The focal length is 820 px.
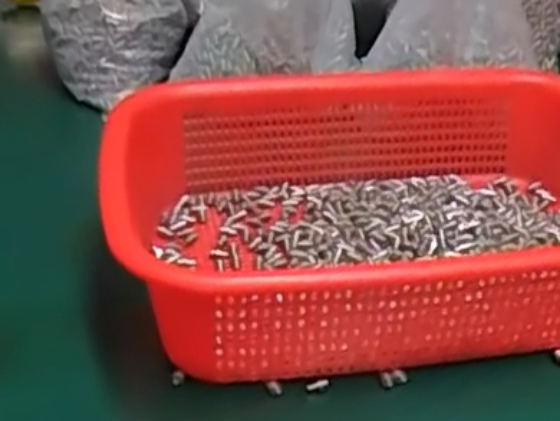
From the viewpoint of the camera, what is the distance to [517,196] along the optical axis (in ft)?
1.64

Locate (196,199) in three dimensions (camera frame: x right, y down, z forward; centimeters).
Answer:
(-5.0, -0.7, 49.7)

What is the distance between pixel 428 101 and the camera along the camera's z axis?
50.5 centimetres

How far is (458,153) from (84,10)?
306 millimetres

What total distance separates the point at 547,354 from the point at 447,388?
5.4cm

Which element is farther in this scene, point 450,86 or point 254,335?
point 450,86

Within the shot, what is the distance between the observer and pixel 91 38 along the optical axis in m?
0.64

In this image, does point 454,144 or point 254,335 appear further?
point 454,144

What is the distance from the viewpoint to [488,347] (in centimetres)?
37.4

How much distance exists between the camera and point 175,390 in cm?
36.8

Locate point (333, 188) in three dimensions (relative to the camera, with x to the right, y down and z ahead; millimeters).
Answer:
(33, -13, 507)

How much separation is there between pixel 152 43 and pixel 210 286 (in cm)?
36.3

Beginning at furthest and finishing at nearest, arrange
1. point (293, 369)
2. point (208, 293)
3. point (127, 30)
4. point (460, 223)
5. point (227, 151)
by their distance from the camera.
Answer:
1. point (127, 30)
2. point (227, 151)
3. point (460, 223)
4. point (293, 369)
5. point (208, 293)

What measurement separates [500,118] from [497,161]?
3.0 centimetres

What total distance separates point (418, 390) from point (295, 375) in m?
0.06

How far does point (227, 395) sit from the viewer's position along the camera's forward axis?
36.8cm

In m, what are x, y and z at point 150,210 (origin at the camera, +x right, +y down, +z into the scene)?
(-0.070, 0.000, 0.451)

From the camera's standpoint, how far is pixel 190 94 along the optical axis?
485 millimetres

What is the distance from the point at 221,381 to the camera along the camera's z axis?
1.198 ft

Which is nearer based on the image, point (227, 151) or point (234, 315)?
point (234, 315)

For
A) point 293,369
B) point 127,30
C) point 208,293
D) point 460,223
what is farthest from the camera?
point 127,30

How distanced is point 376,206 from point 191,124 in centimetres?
11.9

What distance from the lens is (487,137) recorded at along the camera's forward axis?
52.1 cm
